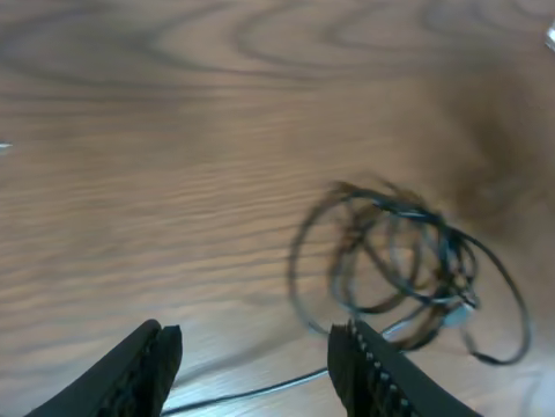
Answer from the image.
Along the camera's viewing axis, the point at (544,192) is 19.7 inches out.
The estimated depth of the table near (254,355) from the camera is 12.8 inches.
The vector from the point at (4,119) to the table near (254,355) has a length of 10.9 inches.
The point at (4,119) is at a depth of 10.8 inches.
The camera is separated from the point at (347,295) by 14.5 inches.
